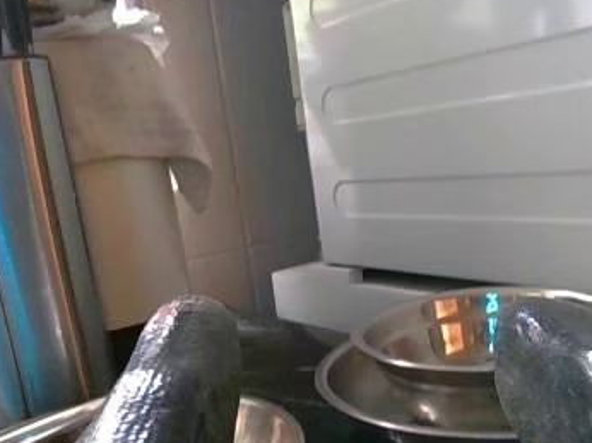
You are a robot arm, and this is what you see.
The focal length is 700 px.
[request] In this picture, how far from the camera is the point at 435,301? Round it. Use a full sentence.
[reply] Seen from the camera, the point at 435,301 lies at a depth of 43 cm.
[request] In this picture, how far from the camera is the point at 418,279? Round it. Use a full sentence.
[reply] Looking through the camera, the point at 418,279 is about 60 cm away.
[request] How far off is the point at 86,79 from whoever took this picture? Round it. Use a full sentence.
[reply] The point at 86,79 appears at a camera distance of 57 cm.
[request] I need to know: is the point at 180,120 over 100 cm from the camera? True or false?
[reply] false
